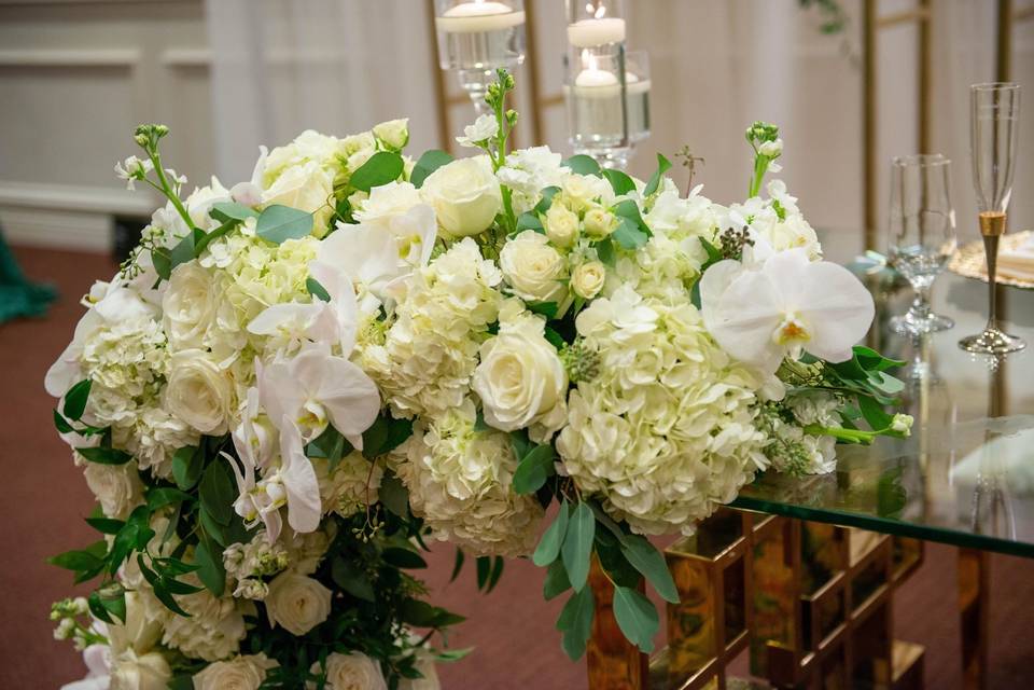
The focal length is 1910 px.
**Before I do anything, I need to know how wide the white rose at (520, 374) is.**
6 cm.

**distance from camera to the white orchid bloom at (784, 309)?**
126 cm.

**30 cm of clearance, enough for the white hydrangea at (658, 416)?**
Yes.

